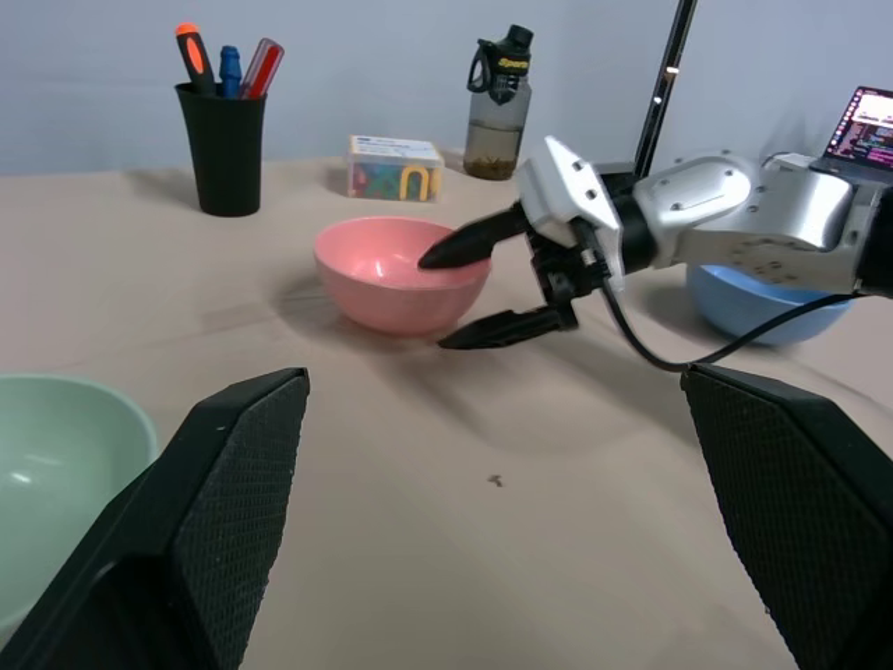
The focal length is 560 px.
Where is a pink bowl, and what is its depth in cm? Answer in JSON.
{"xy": [367, 257], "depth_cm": 43.6}
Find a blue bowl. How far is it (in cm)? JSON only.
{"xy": [733, 300], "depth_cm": 42.5}
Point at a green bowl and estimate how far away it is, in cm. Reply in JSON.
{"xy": [76, 440], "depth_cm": 25.3}
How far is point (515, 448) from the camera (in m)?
0.32
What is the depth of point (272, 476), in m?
0.08
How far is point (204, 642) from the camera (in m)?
0.06
